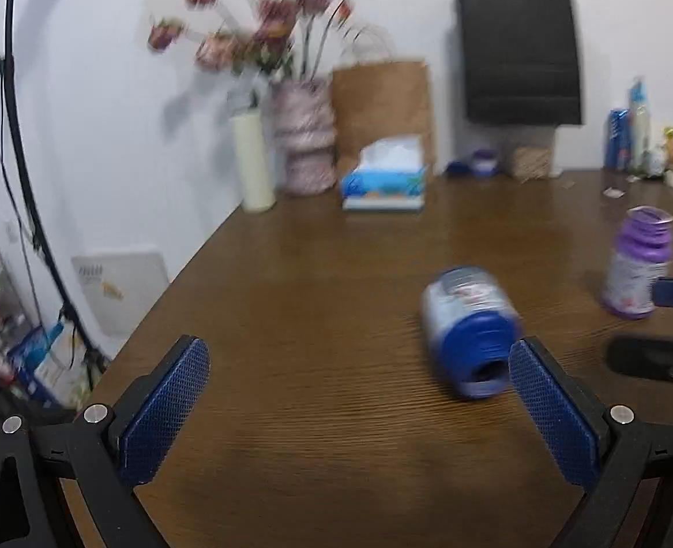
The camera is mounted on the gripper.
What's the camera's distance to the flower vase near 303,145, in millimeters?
653 millimeters

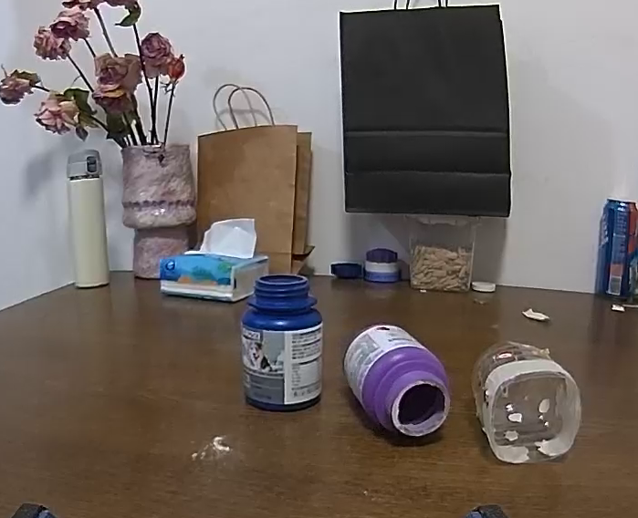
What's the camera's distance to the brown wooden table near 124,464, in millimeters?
329 millimeters

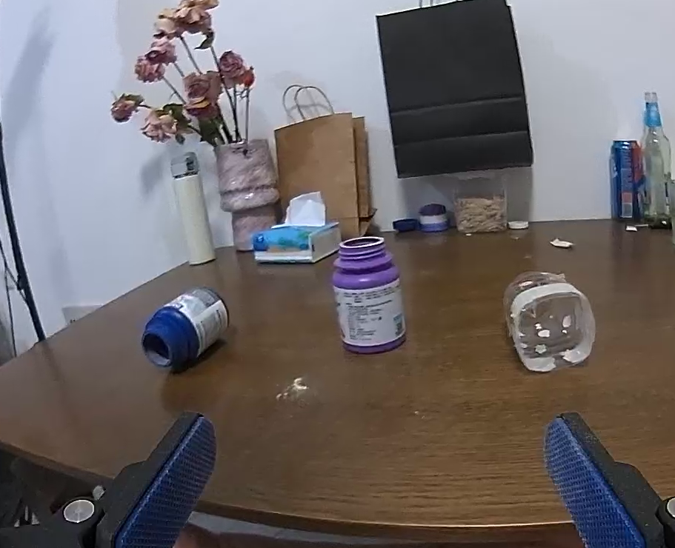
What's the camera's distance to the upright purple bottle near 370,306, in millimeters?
397 millimeters

